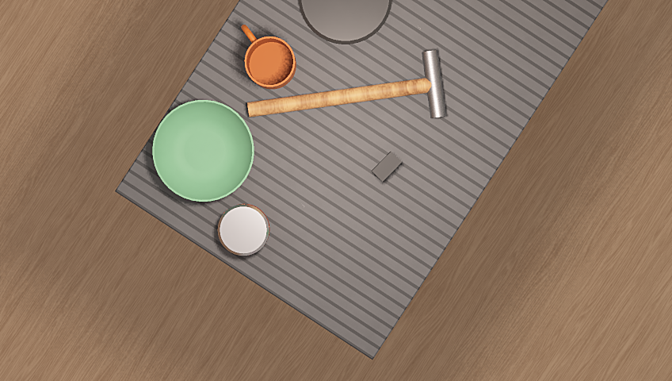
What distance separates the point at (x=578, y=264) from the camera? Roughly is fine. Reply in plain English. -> Around 3.8 m.
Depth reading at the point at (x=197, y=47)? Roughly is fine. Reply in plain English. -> Maybe 3.8 m.
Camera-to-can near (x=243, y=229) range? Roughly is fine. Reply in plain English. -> Close to 2.9 m.
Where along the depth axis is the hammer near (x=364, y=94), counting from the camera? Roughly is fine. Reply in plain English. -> Around 2.9 m.
